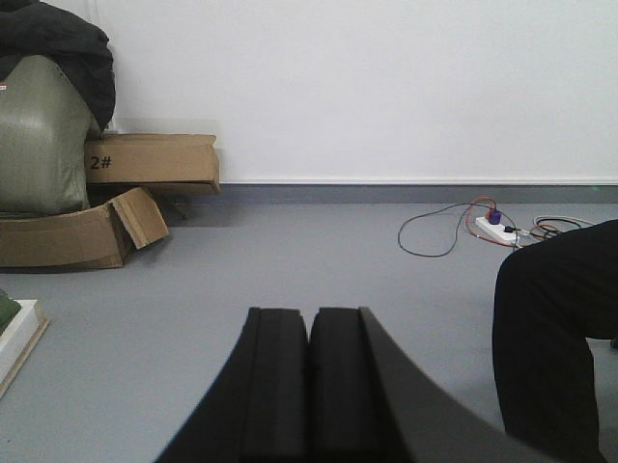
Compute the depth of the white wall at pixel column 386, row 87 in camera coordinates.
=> 2.033m
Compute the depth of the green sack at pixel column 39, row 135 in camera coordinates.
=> 1.582m
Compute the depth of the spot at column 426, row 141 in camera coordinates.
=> 2.160m
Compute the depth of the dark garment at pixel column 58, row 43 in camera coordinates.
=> 1.682m
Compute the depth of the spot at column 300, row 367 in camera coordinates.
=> 0.098m
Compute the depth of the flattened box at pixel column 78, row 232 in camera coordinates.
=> 1.648m
